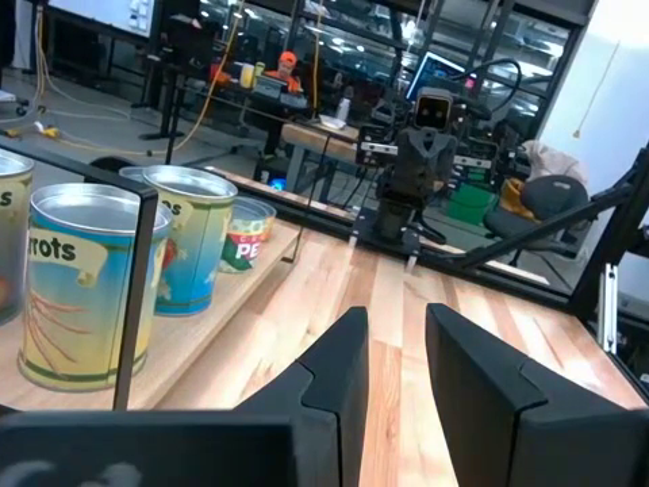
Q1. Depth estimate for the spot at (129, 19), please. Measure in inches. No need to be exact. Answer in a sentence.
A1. The spot at (129, 19) has a depth from the camera of 174 in.

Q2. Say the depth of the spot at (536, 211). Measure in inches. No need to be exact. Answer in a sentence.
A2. Measured from the camera, the spot at (536, 211) is 106 in away.

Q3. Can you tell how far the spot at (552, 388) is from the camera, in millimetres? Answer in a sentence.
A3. From the lens, the spot at (552, 388) is about 61 mm away.

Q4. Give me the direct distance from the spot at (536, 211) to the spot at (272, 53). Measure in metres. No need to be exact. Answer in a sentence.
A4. The spot at (536, 211) and the spot at (272, 53) sit about 2.76 m from each other.

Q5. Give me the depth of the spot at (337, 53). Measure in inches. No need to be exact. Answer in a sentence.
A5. From the lens, the spot at (337, 53) is about 161 in away.

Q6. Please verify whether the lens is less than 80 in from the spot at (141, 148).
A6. No.

